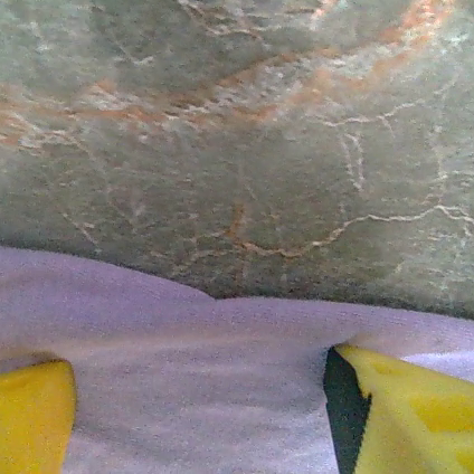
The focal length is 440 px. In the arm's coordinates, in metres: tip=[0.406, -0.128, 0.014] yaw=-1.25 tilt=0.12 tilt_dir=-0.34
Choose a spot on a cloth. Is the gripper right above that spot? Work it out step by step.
Cloth: at (198, 384)
Where the gripper would land: (196, 369)
Gap right in the image ~ 0.000 m
Gap up in the image ~ -0.003 m
Image right, in the arm's axes = (cos(yaw), sin(yaw)) = (cos(-1.25), sin(-1.25)) = (0.315, -0.949)
Image up, in the arm's axes = (-sin(yaw), cos(yaw)) = (0.949, 0.315)
Move = gap right * image right + gap up * image up = 0.000 * (0.315, -0.949) + (-0.003) * (0.949, 0.315) = (-0.003, -0.001) m
Target = tip + move = (0.406, -0.128) + (-0.003, -0.001) = (0.403, -0.129) m
Distance to move = sqrt((-0.003)**2 + (-0.001)**2) = 0.003 m
Lined up (within 0.02 m)? 0.003 < 0.02, so yes
